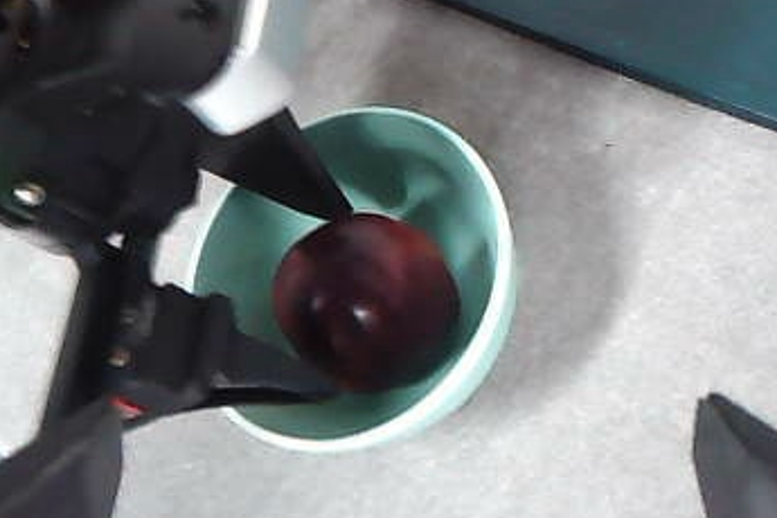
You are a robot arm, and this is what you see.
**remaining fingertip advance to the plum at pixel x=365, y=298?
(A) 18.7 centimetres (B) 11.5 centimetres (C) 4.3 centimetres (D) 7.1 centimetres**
(A)

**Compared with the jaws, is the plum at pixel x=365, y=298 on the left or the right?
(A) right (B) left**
(B)

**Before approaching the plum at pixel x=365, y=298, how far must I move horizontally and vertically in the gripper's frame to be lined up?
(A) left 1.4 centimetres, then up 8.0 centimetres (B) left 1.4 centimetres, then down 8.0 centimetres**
(B)

